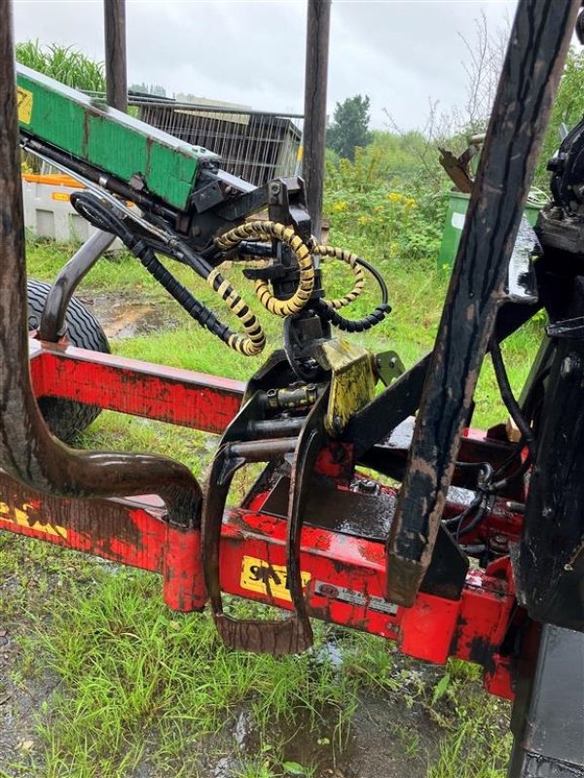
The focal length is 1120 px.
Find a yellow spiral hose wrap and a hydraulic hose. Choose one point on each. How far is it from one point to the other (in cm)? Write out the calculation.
Yellow spiral hose wrap: pixel (299, 254), depth ≈ 280.8 cm
Hydraulic hose: pixel (174, 285), depth ≈ 303.9 cm
Difference across the image ≈ 34.2 cm
Depth difference = 303.9 - 280.8 = 23.1 cm
Distance = √(difference across the image² + depth difference²) = √(34.2² + 23.1²) = 41.3 cm
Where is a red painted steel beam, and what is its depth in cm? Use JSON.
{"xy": [134, 387], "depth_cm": 384.3}
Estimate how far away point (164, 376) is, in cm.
378.5
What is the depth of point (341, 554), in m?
2.758
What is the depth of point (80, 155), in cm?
300.8
